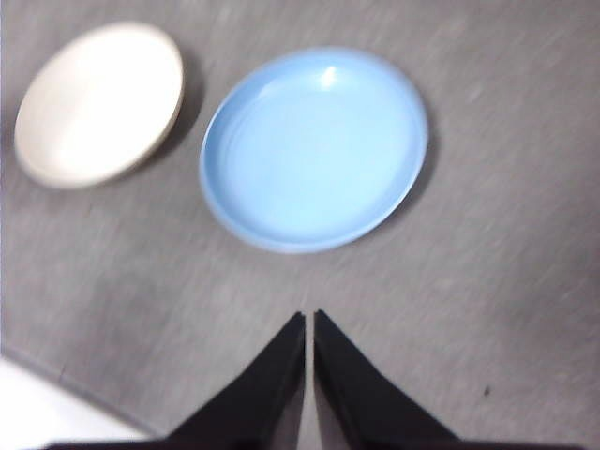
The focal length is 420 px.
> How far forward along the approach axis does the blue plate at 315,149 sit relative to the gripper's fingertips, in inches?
The blue plate at 315,149 is 11.1 inches ahead.
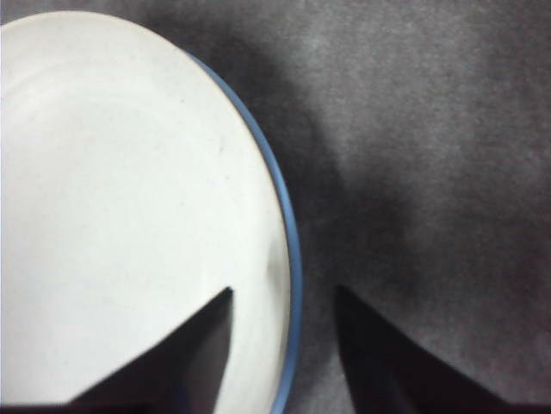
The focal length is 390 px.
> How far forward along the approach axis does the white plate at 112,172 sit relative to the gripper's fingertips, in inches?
The white plate at 112,172 is 2.4 inches ahead.
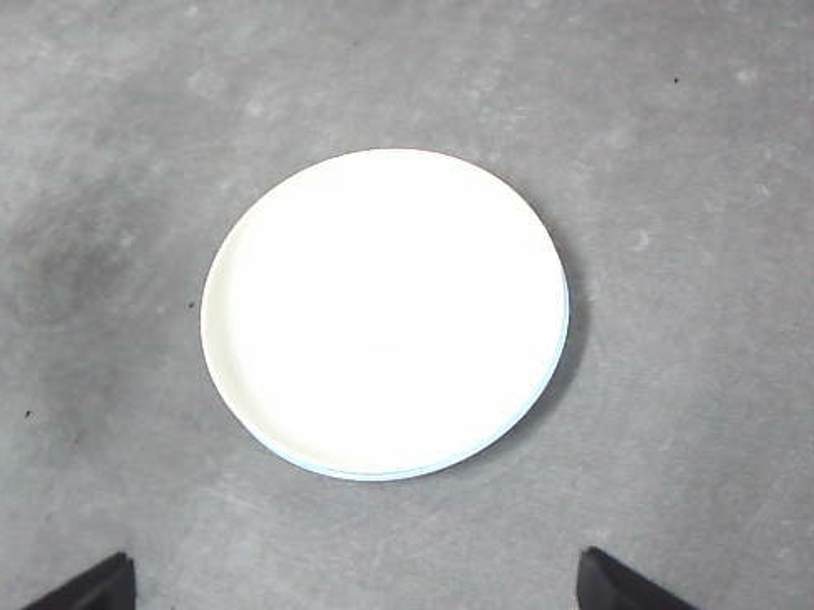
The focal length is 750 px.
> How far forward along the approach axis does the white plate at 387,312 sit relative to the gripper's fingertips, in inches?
The white plate at 387,312 is 12.9 inches ahead.
